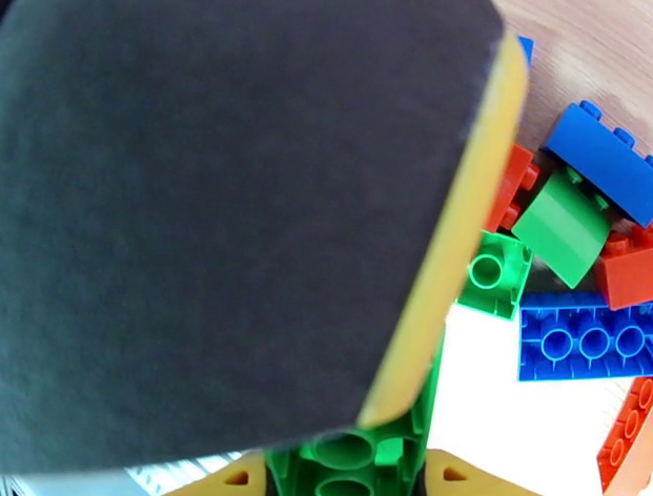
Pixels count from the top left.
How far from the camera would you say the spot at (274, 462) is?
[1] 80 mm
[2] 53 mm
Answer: 1
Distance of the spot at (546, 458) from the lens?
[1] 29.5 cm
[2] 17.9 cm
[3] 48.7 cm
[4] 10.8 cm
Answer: 2
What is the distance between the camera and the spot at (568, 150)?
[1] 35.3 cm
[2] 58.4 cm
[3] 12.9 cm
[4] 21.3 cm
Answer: 3
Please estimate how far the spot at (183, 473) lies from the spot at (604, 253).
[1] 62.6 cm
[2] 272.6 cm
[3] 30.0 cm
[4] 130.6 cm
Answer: 3
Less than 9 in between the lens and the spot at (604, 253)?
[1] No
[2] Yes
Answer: 2
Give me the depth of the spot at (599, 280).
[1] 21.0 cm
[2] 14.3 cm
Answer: 2
